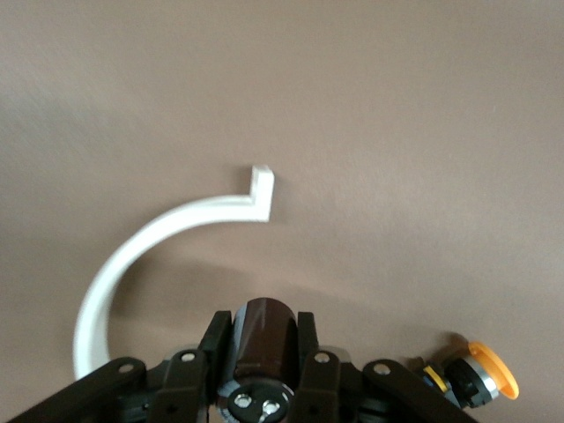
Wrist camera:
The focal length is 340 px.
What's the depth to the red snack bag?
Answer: I don't see the red snack bag anywhere in the frame.
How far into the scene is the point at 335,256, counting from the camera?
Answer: 0.212 m
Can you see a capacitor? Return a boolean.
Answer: true
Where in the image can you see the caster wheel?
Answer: This photo doesn't show any caster wheel.
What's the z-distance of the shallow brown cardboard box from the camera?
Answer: I can't find the shallow brown cardboard box in this picture.
